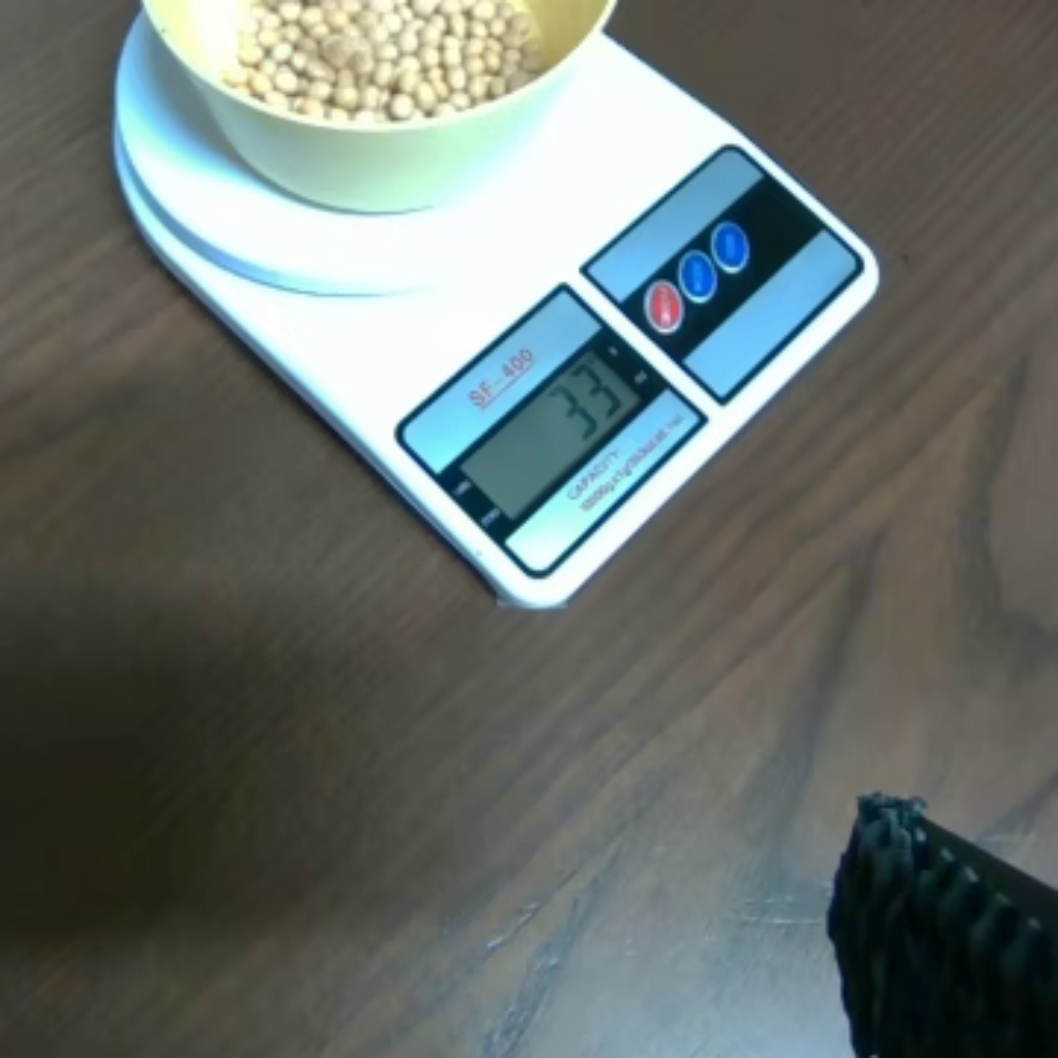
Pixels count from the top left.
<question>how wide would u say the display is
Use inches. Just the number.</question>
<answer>0.8</answer>
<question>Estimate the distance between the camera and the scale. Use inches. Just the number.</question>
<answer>10.2</answer>
